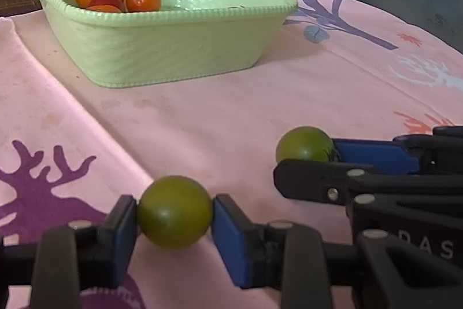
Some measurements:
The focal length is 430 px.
<question>Given a 60 millimetres finger opening, is the green fruit at 174,209 too wide?</question>
<answer>Nope</answer>
<question>Camera-relative depth: does the green fruit at 174,209 move closer or farther to get to the light green basket at 216,21?</question>
<answer>Farther</answer>
<question>Does the green fruit at 174,209 need to move down or up in the image so that it reaches the light green basket at 216,21?</question>
<answer>Up</answer>
